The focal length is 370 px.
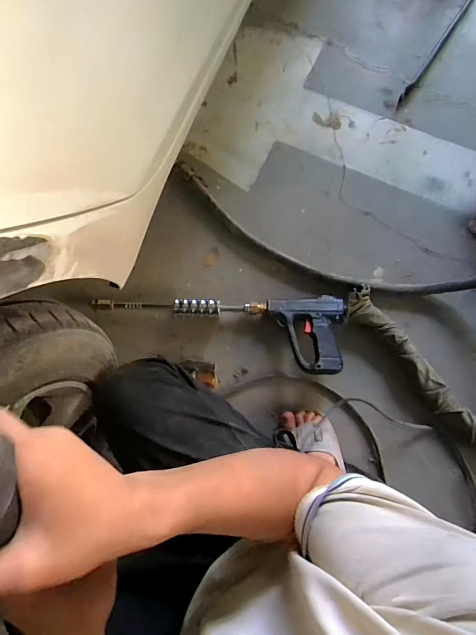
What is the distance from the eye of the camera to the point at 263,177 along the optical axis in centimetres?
82.2

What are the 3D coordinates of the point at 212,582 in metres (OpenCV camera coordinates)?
(-0.030, 0.312, 0.432)

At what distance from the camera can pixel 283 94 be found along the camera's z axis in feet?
2.717

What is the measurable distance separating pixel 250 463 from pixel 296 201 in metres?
0.617

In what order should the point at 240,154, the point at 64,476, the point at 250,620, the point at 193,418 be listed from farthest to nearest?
1. the point at 240,154
2. the point at 193,418
3. the point at 250,620
4. the point at 64,476

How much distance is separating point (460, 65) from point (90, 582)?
0.997m

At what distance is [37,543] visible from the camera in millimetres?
207

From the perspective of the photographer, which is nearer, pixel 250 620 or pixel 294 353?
pixel 250 620

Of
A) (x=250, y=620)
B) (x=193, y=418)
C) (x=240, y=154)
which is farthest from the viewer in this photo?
(x=240, y=154)

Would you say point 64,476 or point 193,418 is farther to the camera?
point 193,418

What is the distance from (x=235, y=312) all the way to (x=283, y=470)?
0.469 metres

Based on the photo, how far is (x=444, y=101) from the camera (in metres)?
0.738

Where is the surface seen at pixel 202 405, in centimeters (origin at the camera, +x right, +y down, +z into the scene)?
(-5.2, 12.9, 54.1)

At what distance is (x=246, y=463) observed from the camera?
13.29 inches

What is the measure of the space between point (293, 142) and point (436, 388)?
59.1 centimetres

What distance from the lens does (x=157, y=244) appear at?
0.816m

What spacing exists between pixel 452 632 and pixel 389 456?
24.50 inches

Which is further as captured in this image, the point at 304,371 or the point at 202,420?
the point at 304,371

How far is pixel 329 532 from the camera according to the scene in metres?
0.280

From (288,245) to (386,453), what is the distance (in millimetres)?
487

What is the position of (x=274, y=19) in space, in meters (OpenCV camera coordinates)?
(0.083, -0.675, 0.831)

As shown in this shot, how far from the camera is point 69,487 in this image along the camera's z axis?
220mm

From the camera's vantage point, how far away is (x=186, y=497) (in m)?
0.275
